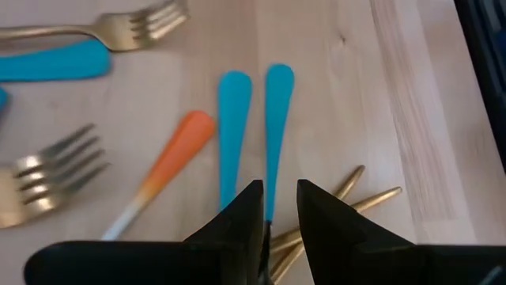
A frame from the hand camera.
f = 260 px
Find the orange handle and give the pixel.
178,154
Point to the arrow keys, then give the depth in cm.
I can't tell, because I don't see any arrow keys.
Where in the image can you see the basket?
I can't tell, because I don't see any basket.
